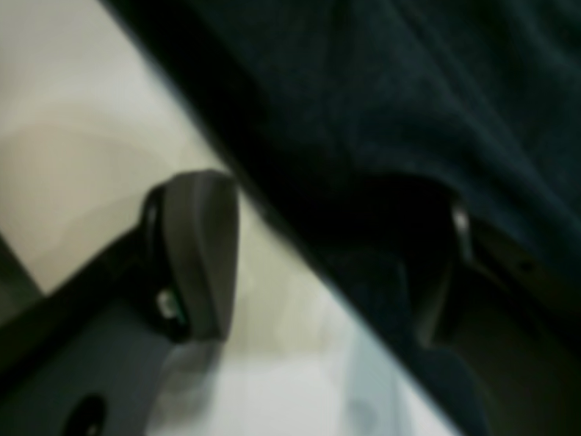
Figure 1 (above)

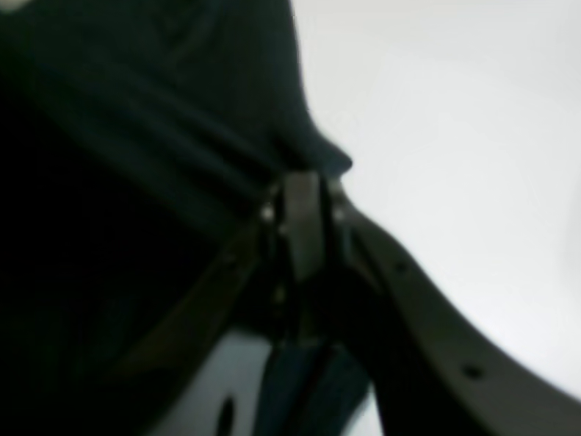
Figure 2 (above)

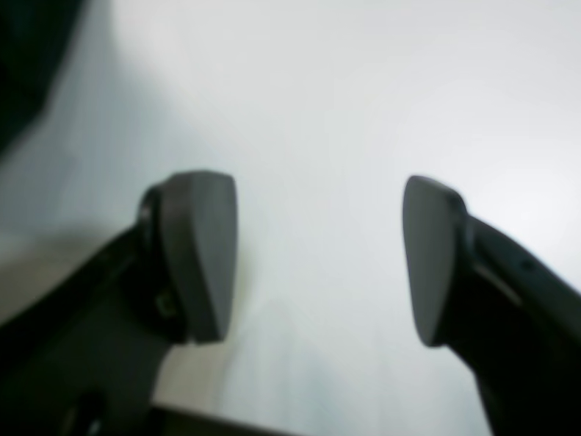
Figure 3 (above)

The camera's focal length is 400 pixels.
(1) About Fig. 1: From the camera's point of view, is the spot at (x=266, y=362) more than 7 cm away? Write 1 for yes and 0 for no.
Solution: 1
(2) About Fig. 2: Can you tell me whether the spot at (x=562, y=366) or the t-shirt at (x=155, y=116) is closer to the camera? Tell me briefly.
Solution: Going with the t-shirt at (x=155, y=116).
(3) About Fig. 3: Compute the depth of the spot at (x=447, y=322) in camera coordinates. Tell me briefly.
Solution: Somewhere near 8 cm.
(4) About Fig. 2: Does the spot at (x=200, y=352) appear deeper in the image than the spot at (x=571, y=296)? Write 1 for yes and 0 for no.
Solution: 0
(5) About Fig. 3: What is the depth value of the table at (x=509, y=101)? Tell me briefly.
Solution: About 18 cm.
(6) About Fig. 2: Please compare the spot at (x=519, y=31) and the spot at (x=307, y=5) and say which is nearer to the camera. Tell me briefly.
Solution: It's the spot at (x=307, y=5).
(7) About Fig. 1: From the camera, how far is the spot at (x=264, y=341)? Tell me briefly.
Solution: 13 cm.
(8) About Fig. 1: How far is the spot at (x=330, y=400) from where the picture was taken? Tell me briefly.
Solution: 13 cm, roughly.
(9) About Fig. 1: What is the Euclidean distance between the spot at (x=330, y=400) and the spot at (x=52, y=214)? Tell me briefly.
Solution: Around 11 cm.
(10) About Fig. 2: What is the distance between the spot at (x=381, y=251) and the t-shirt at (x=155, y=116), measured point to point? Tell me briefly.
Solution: Estimated: 14 cm.
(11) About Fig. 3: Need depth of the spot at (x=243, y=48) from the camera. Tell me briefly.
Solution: Roughly 18 cm from the viewpoint.
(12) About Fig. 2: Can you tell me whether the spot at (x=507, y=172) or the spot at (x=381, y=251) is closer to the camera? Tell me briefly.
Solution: The spot at (x=381, y=251), it seems.
